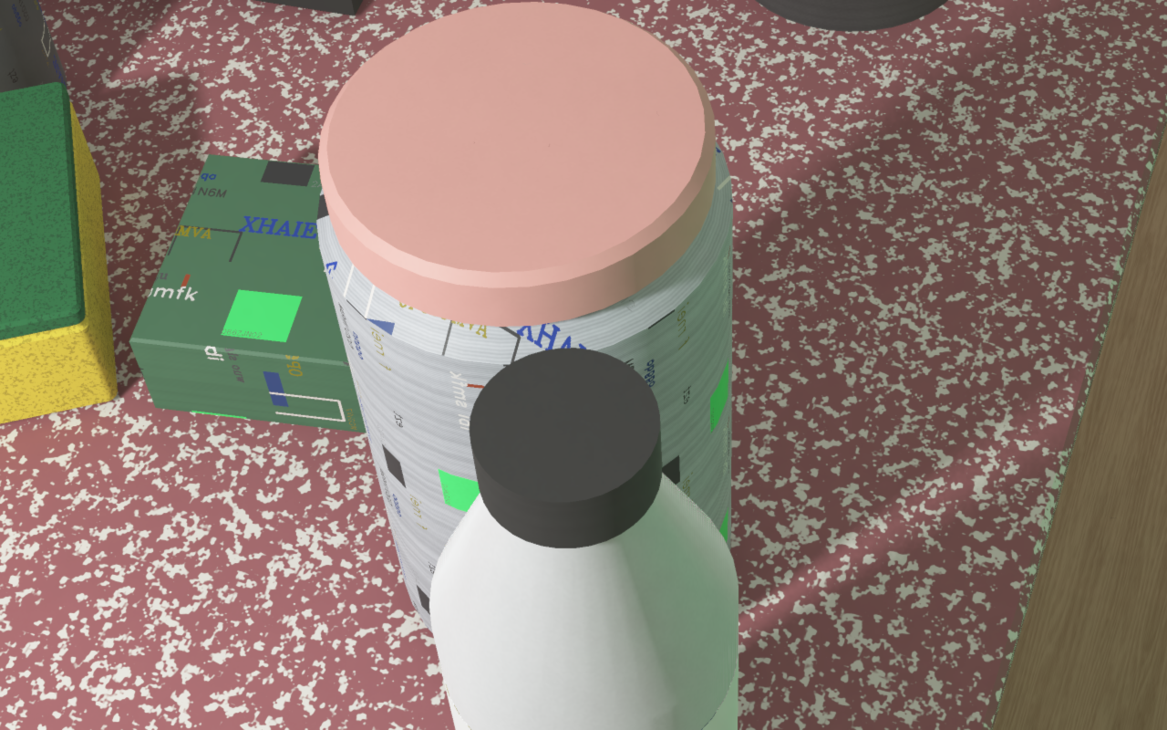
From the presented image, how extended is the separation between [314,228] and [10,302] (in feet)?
0.27

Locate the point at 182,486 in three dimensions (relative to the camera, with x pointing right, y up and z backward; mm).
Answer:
(-106, -32, -498)

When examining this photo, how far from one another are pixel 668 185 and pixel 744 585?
0.15m

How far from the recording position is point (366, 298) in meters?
0.36

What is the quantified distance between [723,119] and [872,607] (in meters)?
0.17

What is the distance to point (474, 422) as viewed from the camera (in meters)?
0.29

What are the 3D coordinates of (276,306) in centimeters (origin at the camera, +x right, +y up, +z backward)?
(-8.1, 1.5, -49.4)

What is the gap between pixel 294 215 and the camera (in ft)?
1.69

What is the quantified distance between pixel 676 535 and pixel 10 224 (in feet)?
0.87

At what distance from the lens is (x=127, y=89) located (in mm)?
594

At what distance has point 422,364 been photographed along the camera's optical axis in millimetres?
357

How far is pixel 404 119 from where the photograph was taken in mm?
363

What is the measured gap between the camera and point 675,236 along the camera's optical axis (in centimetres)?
34.8

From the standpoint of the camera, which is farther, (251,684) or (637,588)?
(251,684)

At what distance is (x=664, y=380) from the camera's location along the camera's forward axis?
1.214 feet

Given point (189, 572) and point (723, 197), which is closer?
point (723, 197)

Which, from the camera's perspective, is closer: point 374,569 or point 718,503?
point 718,503
